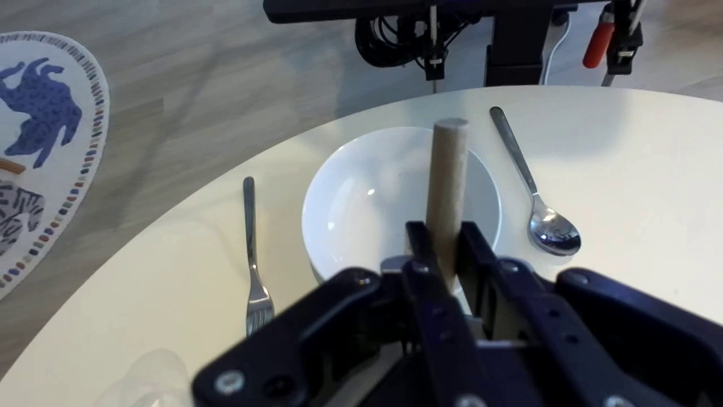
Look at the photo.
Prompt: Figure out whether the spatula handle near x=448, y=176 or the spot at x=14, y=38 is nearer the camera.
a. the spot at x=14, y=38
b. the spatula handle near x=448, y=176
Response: b

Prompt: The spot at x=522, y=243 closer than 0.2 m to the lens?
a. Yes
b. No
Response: b

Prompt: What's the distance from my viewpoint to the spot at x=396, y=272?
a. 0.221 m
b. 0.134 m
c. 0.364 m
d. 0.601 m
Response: b

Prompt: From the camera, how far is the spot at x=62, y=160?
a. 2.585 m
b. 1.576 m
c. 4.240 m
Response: b

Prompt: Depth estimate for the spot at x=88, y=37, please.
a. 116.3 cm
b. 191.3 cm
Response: b

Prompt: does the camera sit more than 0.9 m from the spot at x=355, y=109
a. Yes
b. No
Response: a

